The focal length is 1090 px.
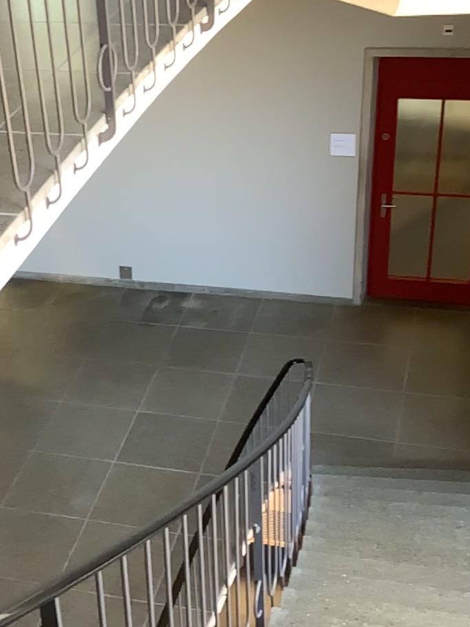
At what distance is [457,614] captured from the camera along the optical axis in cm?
475

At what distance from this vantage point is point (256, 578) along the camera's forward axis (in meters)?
4.18

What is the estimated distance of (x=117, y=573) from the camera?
8.57 feet

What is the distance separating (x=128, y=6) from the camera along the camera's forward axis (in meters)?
4.49
